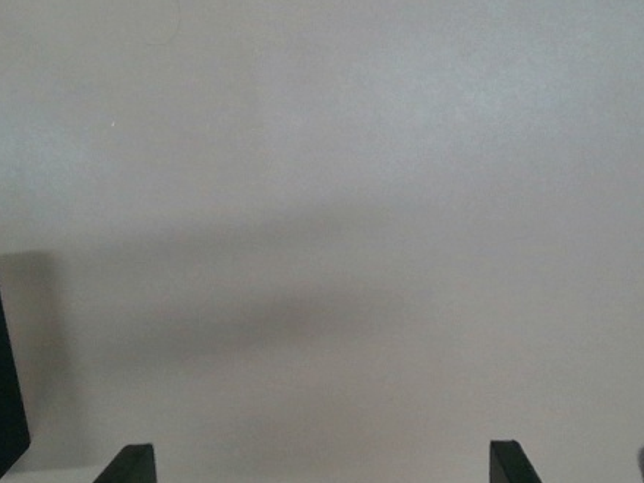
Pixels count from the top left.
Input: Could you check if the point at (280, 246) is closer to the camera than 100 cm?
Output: Yes
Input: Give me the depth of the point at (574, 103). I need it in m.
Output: The depth of the point at (574, 103) is 0.540 m.
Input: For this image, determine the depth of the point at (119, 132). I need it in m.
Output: In camera coordinates, the point at (119, 132) has a depth of 0.589 m.
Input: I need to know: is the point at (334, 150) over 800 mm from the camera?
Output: No
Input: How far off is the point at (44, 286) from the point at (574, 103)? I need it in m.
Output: The estimated distance from the point at (44, 286) to the point at (574, 103) is 0.580 m.
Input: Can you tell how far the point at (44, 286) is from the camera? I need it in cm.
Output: The distance from the camera to the point at (44, 286) is 62.3 cm.
